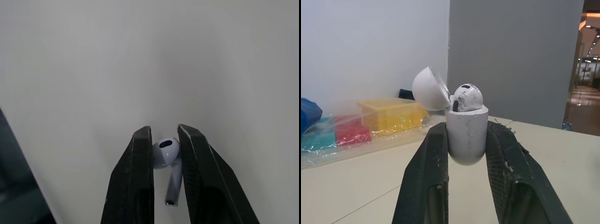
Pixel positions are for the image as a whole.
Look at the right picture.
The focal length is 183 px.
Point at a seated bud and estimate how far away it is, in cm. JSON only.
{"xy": [465, 99], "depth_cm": 8.2}
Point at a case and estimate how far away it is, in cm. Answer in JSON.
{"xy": [466, 133], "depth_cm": 8.1}
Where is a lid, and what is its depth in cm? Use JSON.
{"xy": [430, 88], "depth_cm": 8.0}
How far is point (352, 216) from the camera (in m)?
0.202
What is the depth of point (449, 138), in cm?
8.7
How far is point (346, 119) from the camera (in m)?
0.464
